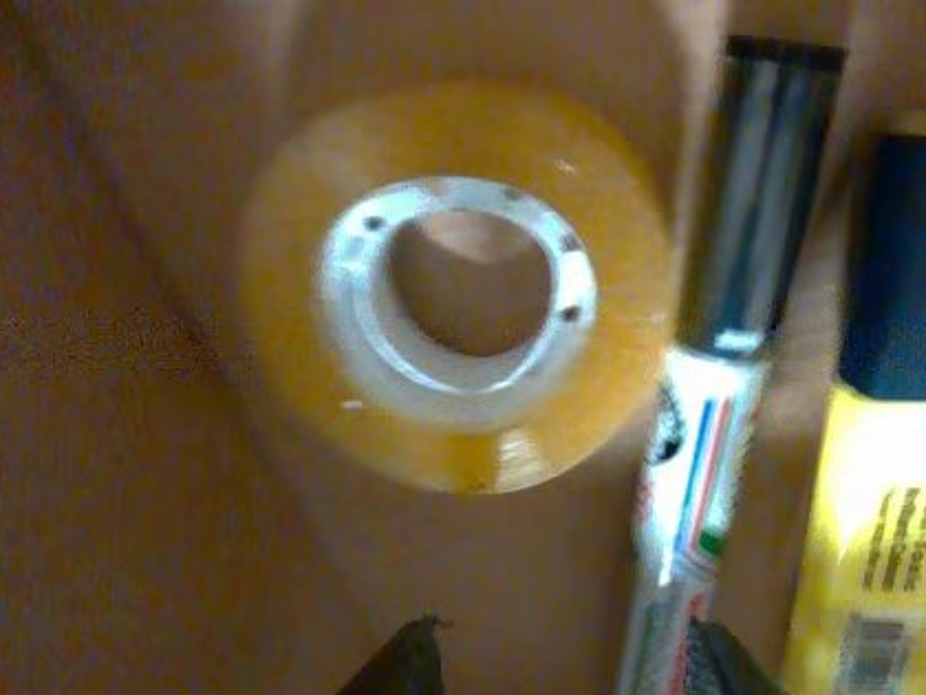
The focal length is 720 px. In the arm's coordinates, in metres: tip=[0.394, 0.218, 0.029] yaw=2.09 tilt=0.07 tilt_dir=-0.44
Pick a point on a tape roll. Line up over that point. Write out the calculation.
Tape roll: at (468, 422)
Going straight down, the gripper lands at: (579, 502)
Error right in the image ≈ -0.016 m
Error up in the image ≈ 0.023 m
Image right, in the arm's axes = (cos(yaw), sin(yaw)) = (cos(2.09), sin(2.09)) = (-0.496, 0.868)
Image up, in the arm's axes = (-sin(yaw), cos(yaw)) = (-0.868, -0.496)
Move = error right × image right + error up × image up = -0.016 × (-0.496, 0.868) + 0.023 × (-0.868, -0.496) = (-0.012, -0.025) m
Target = tip + move = (0.394, 0.218) + (-0.012, -0.025) = (0.382, 0.193) m
Distance to move = √((-0.012)² + (-0.025)²) = 0.028 m
Already lined up (within 0.02 m)? 0.028 ≥ 0.02, so no
